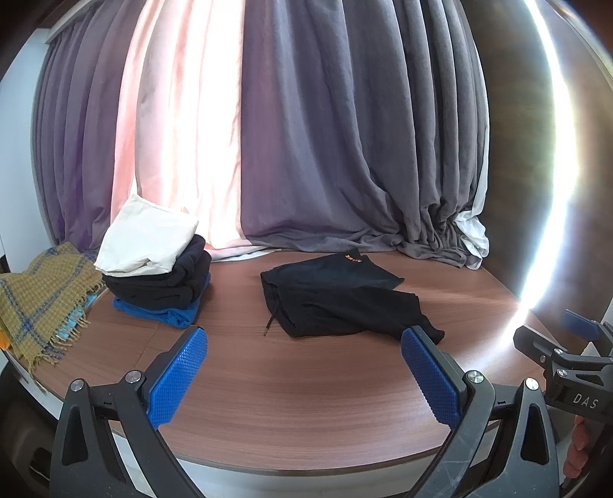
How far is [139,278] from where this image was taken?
1.263ft

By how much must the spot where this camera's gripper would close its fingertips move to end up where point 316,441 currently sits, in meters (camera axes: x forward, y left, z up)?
(0.101, -0.015, -0.192)

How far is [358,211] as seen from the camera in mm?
706

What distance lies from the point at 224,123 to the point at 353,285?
0.556m

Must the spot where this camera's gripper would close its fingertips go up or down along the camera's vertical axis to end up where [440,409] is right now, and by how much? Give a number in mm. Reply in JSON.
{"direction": "down", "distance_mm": 20}

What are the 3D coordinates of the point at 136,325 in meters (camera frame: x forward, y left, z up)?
(0.406, 0.367, -0.141)

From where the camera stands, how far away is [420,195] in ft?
1.891

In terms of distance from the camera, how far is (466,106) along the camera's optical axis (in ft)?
1.344

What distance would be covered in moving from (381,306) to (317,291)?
14.2 centimetres

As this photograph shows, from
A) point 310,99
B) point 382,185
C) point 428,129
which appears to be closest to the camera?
point 428,129

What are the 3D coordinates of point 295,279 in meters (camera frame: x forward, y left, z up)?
(0.568, 0.023, -0.045)

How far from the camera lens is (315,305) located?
0.461m

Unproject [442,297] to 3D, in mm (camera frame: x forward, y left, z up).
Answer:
(497, -333, -91)

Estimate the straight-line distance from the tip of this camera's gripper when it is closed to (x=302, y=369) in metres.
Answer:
0.252

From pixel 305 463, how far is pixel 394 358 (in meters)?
0.223

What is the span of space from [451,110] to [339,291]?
0.552m

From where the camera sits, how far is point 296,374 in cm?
33.2

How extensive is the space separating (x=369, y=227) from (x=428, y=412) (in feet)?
1.943

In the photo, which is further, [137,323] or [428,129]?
[428,129]

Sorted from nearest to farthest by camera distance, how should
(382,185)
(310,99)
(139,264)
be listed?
(139,264) → (310,99) → (382,185)

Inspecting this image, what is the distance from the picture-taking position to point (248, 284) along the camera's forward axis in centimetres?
56.9

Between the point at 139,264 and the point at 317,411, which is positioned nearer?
the point at 317,411

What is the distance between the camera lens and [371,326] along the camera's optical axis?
0.406 m

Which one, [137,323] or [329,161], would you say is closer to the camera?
[137,323]

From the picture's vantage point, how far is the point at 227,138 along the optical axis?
58.0 centimetres

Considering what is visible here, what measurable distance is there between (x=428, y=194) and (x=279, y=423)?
0.616 m

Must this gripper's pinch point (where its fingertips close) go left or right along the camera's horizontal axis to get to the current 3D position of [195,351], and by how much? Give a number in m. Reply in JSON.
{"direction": "left", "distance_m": 0.050}
